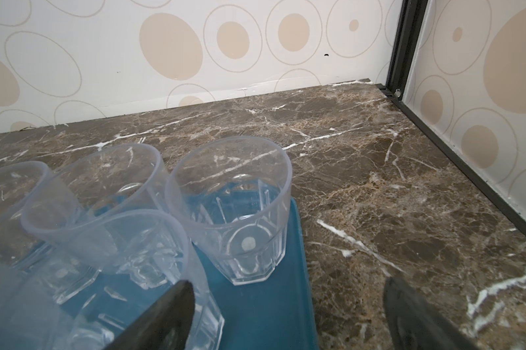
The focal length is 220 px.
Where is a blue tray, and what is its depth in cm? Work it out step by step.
Position in the image: (268, 309)
Edge pixels: (213, 294), (308, 280)
Apparent size = sqrt((308 - 213)^2 + (294 - 280)^2) = 96 px
True size: about 7.9 cm
Distance = focal length * true size / apparent size = 220 * 7.9 / 96 = 18.1 cm
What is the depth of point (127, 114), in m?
0.46
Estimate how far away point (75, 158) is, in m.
0.35
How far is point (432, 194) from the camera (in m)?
0.24
